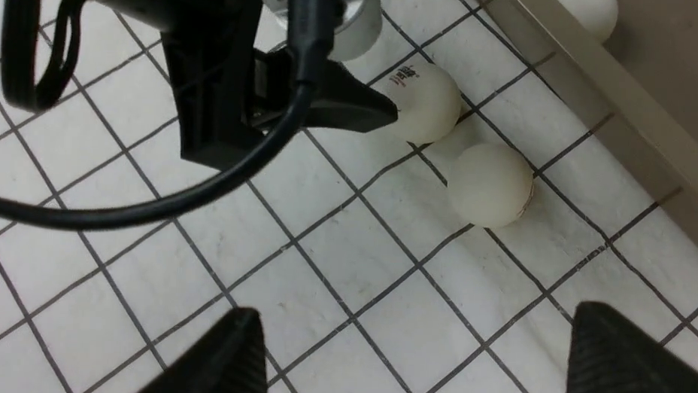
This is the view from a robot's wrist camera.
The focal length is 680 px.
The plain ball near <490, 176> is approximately 3.8 cm in width.
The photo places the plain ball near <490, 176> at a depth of 30.7 cm.
